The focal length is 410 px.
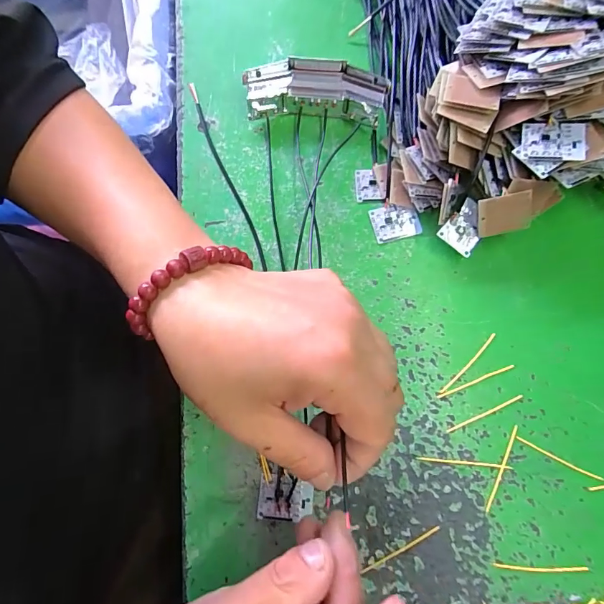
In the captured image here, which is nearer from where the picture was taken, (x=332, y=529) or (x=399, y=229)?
(x=332, y=529)

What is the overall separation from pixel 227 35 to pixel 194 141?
9.9cm

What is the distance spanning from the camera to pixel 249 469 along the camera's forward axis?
0.25 meters

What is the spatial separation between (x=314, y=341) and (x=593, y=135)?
0.21 m

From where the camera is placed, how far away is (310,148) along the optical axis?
29.7 centimetres

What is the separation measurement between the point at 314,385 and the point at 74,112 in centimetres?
19.7

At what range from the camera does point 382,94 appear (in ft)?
0.93

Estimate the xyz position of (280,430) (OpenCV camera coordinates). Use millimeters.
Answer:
(-9, 53, 171)

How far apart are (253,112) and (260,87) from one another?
0.057 ft

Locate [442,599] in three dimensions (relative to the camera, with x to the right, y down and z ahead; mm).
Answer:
(80, 168, 238)

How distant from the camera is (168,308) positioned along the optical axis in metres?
0.17

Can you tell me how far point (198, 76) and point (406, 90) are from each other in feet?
0.52

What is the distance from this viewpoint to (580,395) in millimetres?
263

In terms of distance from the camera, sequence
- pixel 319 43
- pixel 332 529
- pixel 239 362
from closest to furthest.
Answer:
pixel 239 362
pixel 332 529
pixel 319 43

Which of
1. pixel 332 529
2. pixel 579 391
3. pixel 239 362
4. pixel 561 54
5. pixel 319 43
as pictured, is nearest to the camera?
pixel 239 362

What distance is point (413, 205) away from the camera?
279 millimetres

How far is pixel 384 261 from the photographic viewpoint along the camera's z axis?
27.9 centimetres

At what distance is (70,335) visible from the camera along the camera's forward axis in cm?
31.4

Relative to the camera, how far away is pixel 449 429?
257 mm

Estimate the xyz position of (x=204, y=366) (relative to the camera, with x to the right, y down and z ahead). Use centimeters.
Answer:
(-3.9, 2.6, 16.3)

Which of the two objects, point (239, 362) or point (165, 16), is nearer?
point (239, 362)

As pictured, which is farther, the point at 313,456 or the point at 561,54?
the point at 561,54

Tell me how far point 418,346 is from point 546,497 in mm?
113
